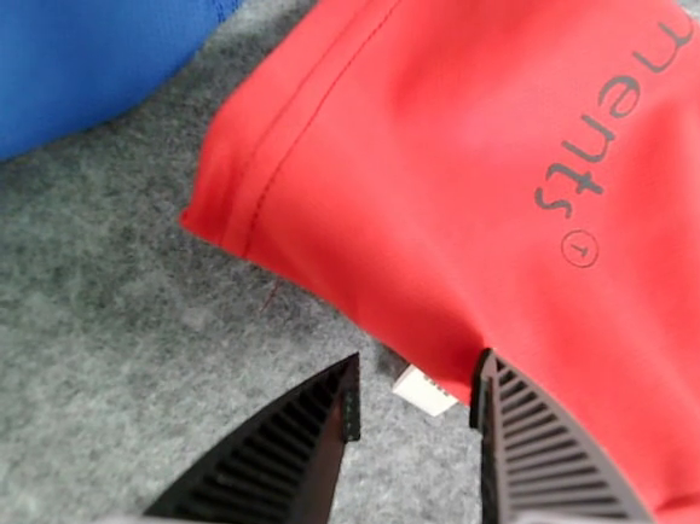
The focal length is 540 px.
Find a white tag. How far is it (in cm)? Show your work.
Pixel: (426, 393)
Edge pixels: (400, 376), (444, 411)
Span in pixels = sqrt((444 - 400)^2 + (411 - 376)^2) = 56 px
Physical span ≈ 1.6 cm
Depth = focal length * physical span / span in pixels = 540 * 1.6 / 56 = 15.4 cm
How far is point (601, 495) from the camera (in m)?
0.083
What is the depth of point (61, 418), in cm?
13.6
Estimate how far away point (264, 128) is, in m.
0.131
